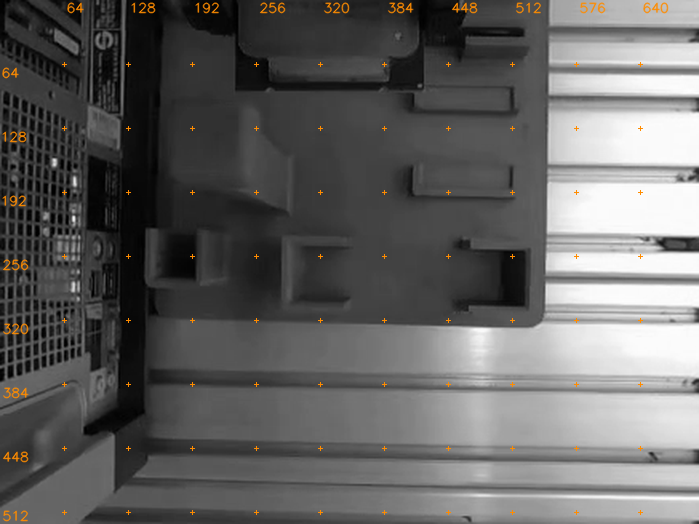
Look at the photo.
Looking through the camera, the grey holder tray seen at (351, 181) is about thirty-five centimetres away.
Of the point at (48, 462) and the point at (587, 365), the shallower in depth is the point at (48, 462).
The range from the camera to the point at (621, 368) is thirty-five centimetres.
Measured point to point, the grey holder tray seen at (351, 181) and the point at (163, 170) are eleven centimetres apart.
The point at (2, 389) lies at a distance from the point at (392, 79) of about nineteen centimetres.
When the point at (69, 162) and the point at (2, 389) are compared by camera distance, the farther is the point at (69, 162).
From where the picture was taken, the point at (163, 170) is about thirty-six centimetres away.
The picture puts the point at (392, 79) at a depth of fifteen centimetres.
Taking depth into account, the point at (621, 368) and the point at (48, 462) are twenty-nine centimetres apart.
